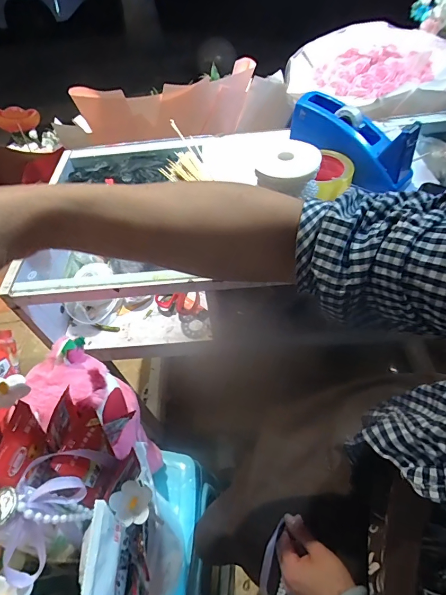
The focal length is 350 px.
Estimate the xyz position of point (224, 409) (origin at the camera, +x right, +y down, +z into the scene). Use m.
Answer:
(0.006, 0.371, 1.162)

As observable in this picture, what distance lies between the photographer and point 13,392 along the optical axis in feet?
1.020

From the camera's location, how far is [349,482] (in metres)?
0.539

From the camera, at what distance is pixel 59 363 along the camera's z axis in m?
0.395

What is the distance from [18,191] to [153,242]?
8.7 cm

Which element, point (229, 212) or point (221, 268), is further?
point (221, 268)

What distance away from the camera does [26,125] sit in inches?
46.72

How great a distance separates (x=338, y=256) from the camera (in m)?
0.239

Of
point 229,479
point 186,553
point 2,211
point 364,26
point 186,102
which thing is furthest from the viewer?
point 364,26

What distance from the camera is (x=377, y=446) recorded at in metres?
0.230

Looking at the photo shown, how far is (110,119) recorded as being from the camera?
0.893 metres

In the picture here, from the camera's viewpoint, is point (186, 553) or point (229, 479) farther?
point (229, 479)

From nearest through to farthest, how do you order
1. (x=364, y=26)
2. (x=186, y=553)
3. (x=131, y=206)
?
(x=131, y=206)
(x=186, y=553)
(x=364, y=26)

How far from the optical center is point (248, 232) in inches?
10.18

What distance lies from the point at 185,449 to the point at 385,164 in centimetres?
91.9

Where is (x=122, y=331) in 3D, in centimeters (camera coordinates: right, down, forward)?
(-18.9, 6.4, 65.4)

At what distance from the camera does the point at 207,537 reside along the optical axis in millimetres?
533

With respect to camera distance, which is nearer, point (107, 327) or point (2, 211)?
point (2, 211)

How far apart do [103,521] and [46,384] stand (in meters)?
0.173

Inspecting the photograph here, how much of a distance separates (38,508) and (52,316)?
45.7 centimetres

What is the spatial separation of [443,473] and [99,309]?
1.945 feet

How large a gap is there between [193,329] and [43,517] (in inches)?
16.22

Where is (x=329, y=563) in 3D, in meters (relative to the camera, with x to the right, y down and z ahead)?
(0.129, 0.321, 0.422)
